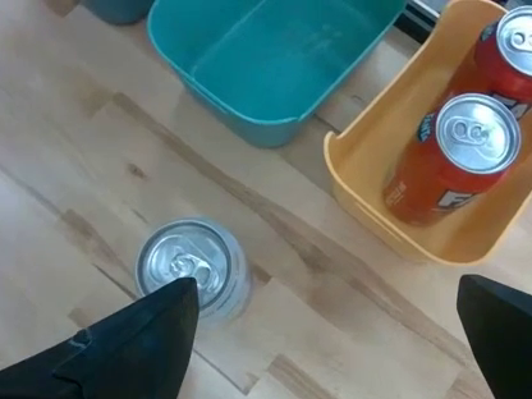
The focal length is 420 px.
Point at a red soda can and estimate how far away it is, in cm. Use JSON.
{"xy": [459, 155], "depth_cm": 25.6}
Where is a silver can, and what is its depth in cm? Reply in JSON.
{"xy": [192, 250], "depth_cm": 23.7}
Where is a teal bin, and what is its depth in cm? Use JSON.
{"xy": [264, 55], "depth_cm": 40.0}
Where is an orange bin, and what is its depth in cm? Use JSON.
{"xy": [362, 151], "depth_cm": 38.2}
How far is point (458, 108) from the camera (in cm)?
26.4
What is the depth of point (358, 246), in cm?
36.6
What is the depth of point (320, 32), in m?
0.407
